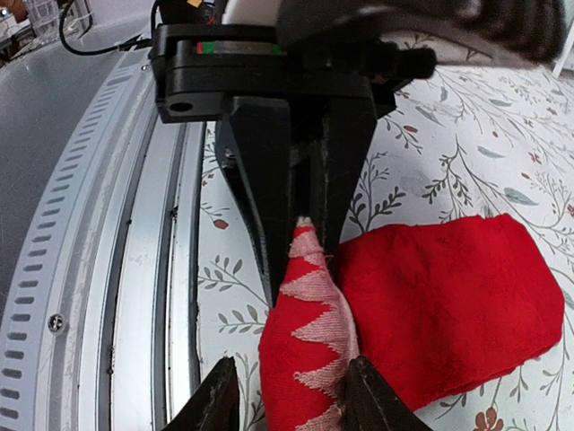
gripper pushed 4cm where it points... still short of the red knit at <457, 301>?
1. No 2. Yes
1
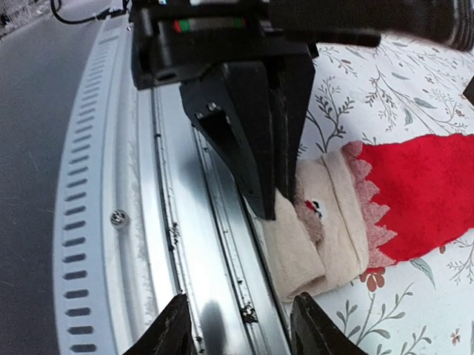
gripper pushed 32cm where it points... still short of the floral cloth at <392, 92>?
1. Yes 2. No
2
